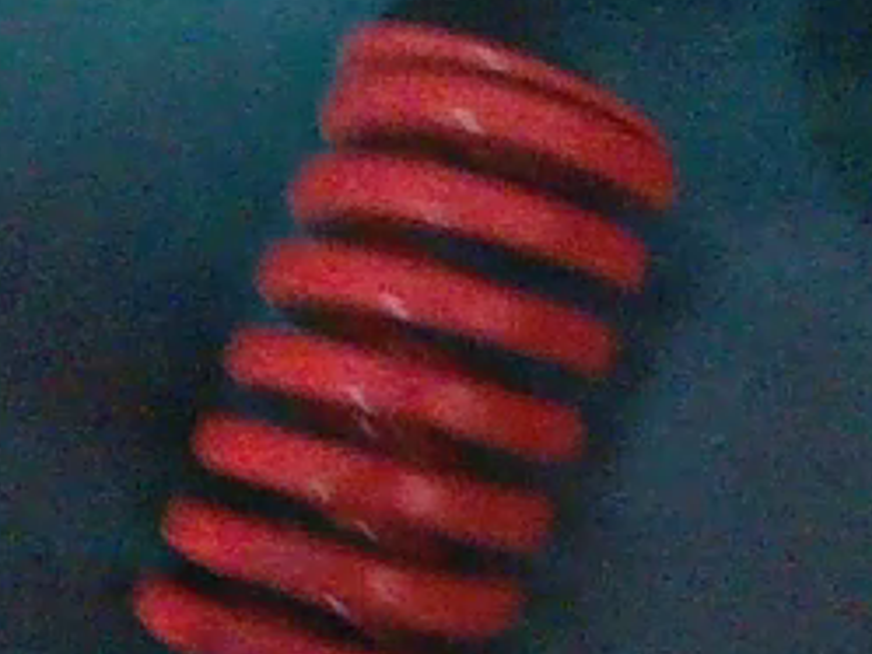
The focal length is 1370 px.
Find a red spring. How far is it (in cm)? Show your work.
Location: (372, 526)
Opposite edges: (269, 326), (578, 440)
Size in pixels = √((578 - 269)² + (440 - 326)²) = 329 px
Real size ≈ 2.6 cm
Depth = focal length × real size / size in pixels = 1370 × 2.6 / 329 = 10.8 cm
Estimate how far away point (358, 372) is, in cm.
10.1
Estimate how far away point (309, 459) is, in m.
0.102
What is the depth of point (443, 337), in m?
0.105
